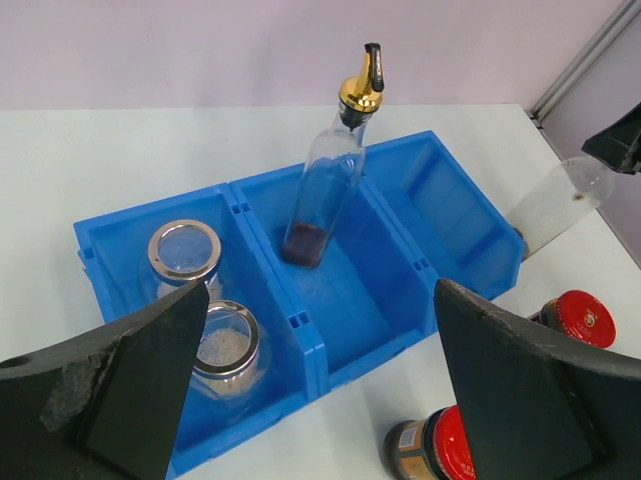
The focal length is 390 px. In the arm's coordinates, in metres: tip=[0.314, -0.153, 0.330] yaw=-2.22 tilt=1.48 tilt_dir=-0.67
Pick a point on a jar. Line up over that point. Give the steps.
Jar: pixel (575, 314)
Where the gripper would land: (258, 416)
Gap right in the image ≈ 0.316 m
Gap up in the image ≈ 0.096 m
Image right, in the arm's axes = (cos(yaw), sin(yaw)) = (cos(-2.22), sin(-2.22)) = (-0.605, -0.797)
Image up, in the arm's axes = (-sin(yaw), cos(yaw)) = (0.797, -0.605)
Move = gap right · image right + gap up · image up = 0.316 · (-0.605, -0.797) + 0.096 · (0.797, -0.605) = (-0.115, -0.310) m
Goal = tip + move = (0.314, -0.153) + (-0.115, -0.310) = (0.199, -0.463) m
Length of the move = √((-0.115)² + (-0.310)²) = 0.331 m
Lined up already (within 0.02 m)? 0.331 ≥ 0.02, so no
